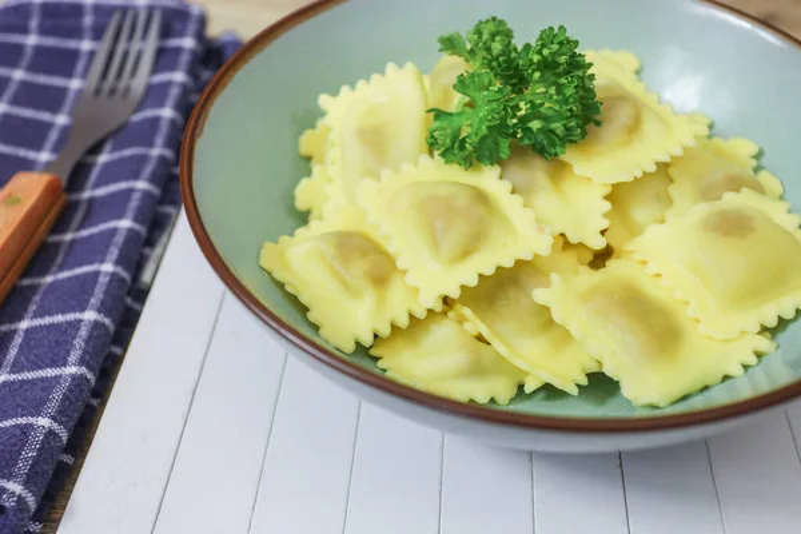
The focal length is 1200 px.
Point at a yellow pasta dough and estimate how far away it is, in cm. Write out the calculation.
Pixel: (645, 334)
Endpoints: (541, 289), (738, 374)
Apparent size = √((738 − 541)² + (374 − 289)²) = 215 px
True size ≈ 5.7 cm
Depth = focal length × true size / apparent size = 1200 × 5.7 / 215 = 31.8 cm
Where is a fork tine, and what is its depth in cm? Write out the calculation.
Pixel: (147, 56)
Endpoints: (136, 99), (159, 11)
Apparent size = √((159 − 136)² + (99 − 11)²) = 91 px
True size ≈ 3.4 cm
Depth = focal length × true size / apparent size = 1200 × 3.4 / 91 = 44.8 cm
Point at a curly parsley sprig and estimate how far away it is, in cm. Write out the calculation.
Pixel: (514, 95)
Endpoints: (431, 123), (590, 72)
Apparent size = √((590 − 431)² + (123 − 72)²) = 167 px
True size ≈ 4.7 cm
Depth = focal length × true size / apparent size = 1200 × 4.7 / 167 = 33.8 cm
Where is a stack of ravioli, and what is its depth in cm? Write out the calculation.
Pixel: (541, 247)
Endpoints: (269, 243), (797, 271)
Apparent size = √((797 − 269)² + (271 − 243)²) = 529 px
True size ≈ 14.6 cm
Depth = focal length × true size / apparent size = 1200 × 14.6 / 529 = 33.1 cm
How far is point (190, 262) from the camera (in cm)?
38.1
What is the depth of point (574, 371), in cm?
31.9
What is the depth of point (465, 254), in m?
0.328
